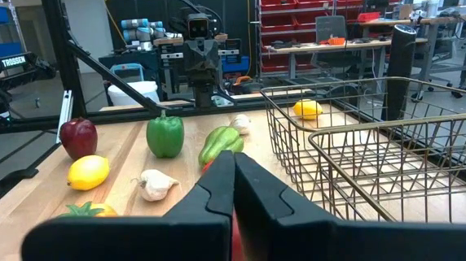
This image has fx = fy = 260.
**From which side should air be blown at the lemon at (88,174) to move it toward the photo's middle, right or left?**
Left.

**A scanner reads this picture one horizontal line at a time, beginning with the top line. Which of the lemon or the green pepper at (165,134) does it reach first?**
The green pepper.

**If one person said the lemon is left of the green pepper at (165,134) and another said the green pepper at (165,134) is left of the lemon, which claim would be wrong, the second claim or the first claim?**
The second claim.

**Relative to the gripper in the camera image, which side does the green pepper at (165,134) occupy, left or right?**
Left.

